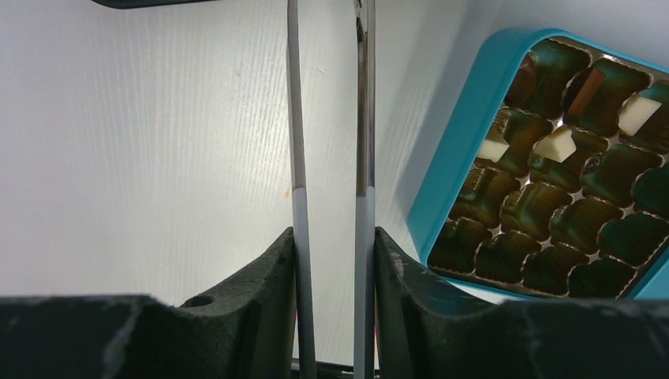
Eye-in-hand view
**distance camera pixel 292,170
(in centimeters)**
27.6 centimeters or so.

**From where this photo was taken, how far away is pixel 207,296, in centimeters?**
Approximately 7.8 centimeters.

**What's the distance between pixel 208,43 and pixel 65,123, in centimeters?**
About 13.5 centimeters.

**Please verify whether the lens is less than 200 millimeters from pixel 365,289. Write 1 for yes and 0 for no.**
1

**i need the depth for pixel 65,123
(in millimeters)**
Looks like 266 millimeters.

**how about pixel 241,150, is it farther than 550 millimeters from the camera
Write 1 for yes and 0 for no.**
0

